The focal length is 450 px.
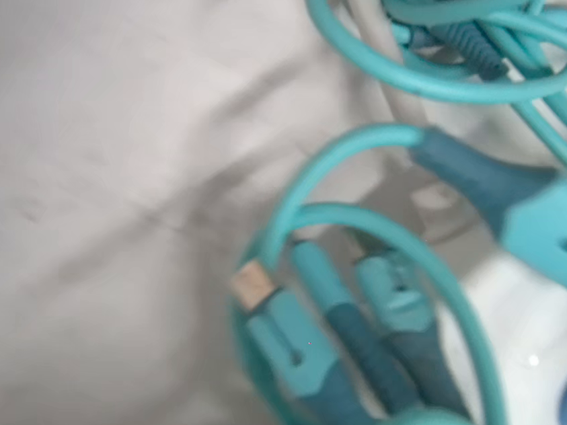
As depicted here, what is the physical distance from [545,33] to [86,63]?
96mm

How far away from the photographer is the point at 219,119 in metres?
0.10

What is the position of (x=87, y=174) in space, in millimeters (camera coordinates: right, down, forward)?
(-39, -7, 94)

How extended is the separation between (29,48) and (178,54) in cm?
2.8

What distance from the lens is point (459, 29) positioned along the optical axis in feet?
0.31

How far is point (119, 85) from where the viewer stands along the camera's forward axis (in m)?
0.10

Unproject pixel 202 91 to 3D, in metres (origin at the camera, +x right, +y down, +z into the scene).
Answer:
(-0.017, -0.024, 0.099)

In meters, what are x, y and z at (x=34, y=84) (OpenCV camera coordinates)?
(-0.049, -0.023, 0.095)

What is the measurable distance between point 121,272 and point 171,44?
0.151 feet

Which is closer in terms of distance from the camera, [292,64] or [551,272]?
[551,272]

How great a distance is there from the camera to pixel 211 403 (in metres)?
0.10

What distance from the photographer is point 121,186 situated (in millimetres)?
95

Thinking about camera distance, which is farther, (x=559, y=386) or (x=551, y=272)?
(x=559, y=386)

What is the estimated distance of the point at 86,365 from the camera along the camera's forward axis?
91mm

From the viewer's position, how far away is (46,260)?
9.2 centimetres

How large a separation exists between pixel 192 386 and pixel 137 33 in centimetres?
7.0

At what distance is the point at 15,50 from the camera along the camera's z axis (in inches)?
3.73

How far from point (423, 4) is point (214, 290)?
69 mm

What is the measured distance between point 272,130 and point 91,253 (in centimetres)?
4.4

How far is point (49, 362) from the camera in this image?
0.296ft
